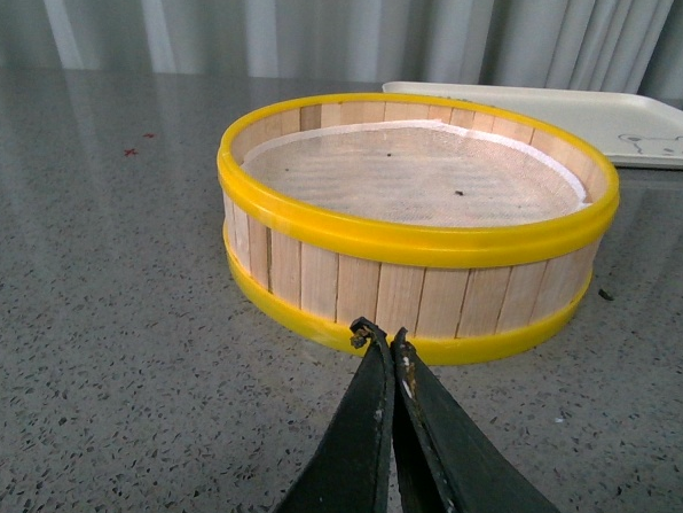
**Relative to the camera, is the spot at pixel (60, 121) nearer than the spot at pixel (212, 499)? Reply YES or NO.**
NO

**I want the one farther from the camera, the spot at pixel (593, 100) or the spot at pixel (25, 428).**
The spot at pixel (593, 100)

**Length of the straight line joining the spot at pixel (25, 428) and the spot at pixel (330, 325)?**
4.8 inches

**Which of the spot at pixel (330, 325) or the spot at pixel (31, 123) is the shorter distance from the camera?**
The spot at pixel (330, 325)

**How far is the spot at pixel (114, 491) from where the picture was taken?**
5.8 inches

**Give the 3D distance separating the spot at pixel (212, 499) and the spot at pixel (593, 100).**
28.7 inches

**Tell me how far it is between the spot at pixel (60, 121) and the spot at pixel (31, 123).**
1.0 inches

